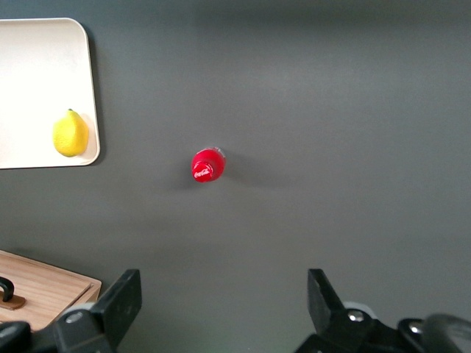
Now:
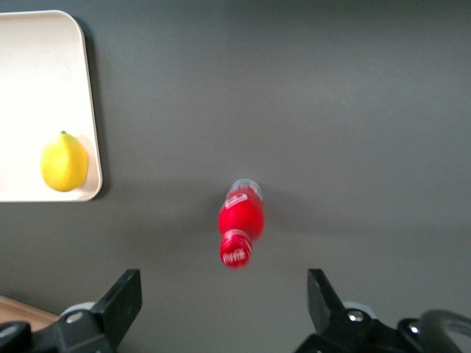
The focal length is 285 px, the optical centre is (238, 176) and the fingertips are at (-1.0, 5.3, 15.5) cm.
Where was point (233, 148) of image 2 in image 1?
[203, 123]
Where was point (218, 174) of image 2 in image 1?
[191, 143]
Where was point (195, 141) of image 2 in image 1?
[173, 117]
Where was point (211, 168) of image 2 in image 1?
[186, 137]
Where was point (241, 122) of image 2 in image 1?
[208, 102]
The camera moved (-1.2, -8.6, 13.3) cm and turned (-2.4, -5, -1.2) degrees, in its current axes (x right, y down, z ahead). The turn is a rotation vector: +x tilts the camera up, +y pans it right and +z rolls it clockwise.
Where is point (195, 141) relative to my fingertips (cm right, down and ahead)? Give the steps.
In image 1: (173, 117)
Lens distortion: small
With the camera's turn undone = (173, 117) rotated by (2.4, 5, 1.2) degrees = (200, 104)
Disparity in y = 104 - 141 = -37 px
Pixels from centre = 104 - 176 = -72 px
Depth = (focal length * move down - pixels from centre * move ahead) / disparity = (285 * (-8.6) - (-72) * 13.3) / (-37) = (-2451 - (-957.6)) / (-37) = -1493.4 / (-37) = 40.4 cm
Right of the camera = (x - centre x) * depth / focal length = (195 - 238) * 40.4 / 285 = -6.1 cm
Down from the camera = (y - centre y) * depth / focal length = (141 - 176) * 40.4 / 285 = -5.0 cm
Offset = (right, down, depth) - fingertips = (-6.1, -5.0, 40.4) - (-1.0, 5.3, 15.5) = (-5.1, -10.3, 24.9) cm
Would closing now pinch that exact spot? no
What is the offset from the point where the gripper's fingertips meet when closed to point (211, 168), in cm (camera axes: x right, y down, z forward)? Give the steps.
In image 1: (186, 137)
Lens distortion: small
With the camera's turn undone = (186, 137) rotated by (2.4, 5, 1.2) degrees = (212, 124)
Disparity in y = 124 - 168 = -44 px
Pixels from centre = 124 - 176 = -52 px
Depth = (focal length * move down - pixels from centre * move ahead) / disparity = (285 * (-8.6) - (-52) * 13.3) / (-44) = (-2451 - (-691.6)) / (-44) = -1759.4 / (-44) = 40.0 cm
Right of the camera: about -3.8 cm
Down from the camera: about -1.3 cm
Offset = (right, down, depth) - fingertips = (-3.8, -1.3, 40.0) - (-1.0, 5.3, 15.5) = (-2.8, -6.6, 24.5) cm
Would closing now pinch that exact spot? no
